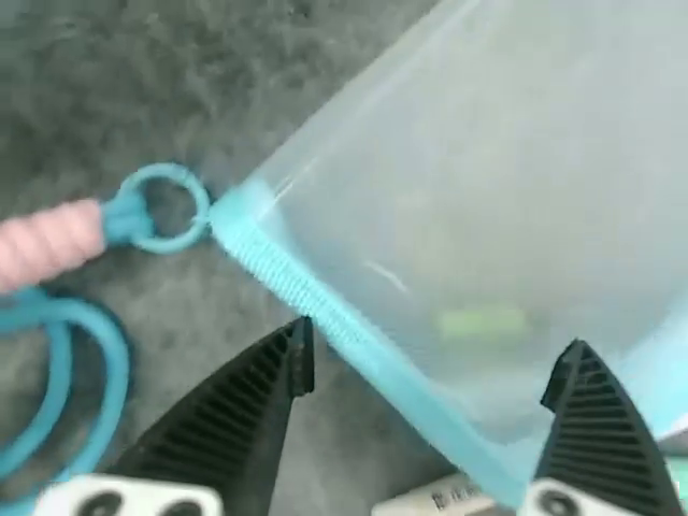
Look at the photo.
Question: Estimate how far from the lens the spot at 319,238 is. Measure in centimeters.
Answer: 14 cm.

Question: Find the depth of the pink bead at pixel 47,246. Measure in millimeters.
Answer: 113 mm.

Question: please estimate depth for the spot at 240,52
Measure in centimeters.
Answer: 13 cm.

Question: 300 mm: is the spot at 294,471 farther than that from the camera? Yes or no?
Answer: No.

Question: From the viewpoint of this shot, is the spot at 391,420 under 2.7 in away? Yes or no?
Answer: No.

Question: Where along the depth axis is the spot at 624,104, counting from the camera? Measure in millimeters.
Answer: 145 mm.

